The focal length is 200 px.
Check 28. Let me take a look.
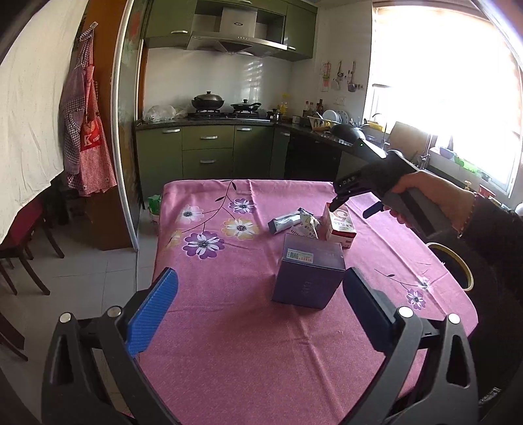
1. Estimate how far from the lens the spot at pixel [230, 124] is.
~162.8 centimeters
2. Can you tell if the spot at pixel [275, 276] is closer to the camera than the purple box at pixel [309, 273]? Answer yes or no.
no
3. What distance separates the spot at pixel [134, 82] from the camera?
~118.3 centimeters
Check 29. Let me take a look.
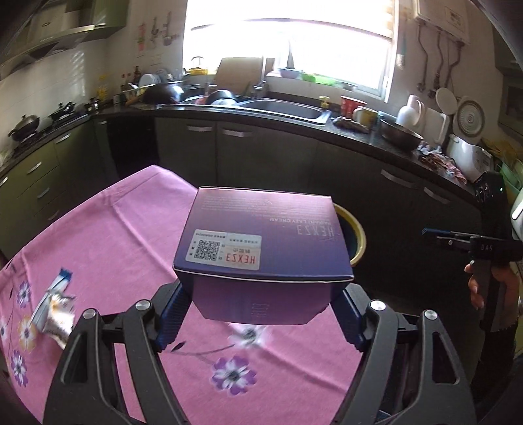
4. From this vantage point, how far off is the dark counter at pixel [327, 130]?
~58.4 centimeters
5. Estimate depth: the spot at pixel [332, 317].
~22.4 centimeters
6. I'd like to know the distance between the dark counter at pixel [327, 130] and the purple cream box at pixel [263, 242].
~61.1 centimeters
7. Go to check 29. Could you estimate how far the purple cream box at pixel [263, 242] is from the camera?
~8.6 centimeters
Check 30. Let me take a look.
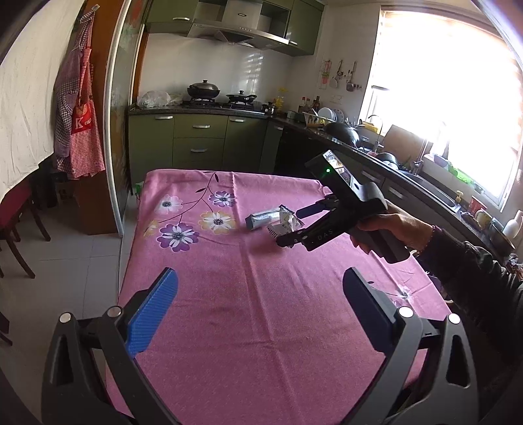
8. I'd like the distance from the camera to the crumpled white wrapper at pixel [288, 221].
~34.1 centimeters
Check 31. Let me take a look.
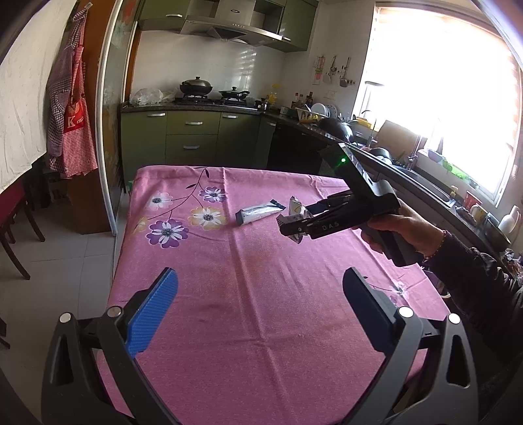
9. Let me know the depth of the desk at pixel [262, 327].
~21.0 centimeters
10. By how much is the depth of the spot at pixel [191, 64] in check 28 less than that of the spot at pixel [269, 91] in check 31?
51.3 centimeters
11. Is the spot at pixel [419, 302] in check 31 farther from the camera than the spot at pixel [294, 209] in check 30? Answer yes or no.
no
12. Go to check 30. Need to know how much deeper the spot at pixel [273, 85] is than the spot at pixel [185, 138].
~49.6 centimeters
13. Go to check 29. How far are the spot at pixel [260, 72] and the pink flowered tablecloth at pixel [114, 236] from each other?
~102.8 centimeters
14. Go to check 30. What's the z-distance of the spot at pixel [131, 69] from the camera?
~108.4 centimeters
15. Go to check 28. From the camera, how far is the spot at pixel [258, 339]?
~19.8 centimeters
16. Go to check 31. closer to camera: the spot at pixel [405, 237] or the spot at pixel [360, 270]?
the spot at pixel [405, 237]
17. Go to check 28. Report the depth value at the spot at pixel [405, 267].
~31.7 centimeters
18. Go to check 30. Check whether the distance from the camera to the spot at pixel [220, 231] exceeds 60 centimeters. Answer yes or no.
no
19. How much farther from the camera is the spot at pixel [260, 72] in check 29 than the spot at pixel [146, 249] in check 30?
60.6 centimeters
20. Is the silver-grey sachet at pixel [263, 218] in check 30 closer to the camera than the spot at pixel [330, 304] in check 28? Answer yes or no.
no
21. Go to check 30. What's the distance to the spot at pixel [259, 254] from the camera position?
~32.2 centimeters
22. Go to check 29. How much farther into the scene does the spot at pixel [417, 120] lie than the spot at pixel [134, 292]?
~44.9 centimeters
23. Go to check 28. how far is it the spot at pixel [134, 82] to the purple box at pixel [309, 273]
~189.2 centimeters
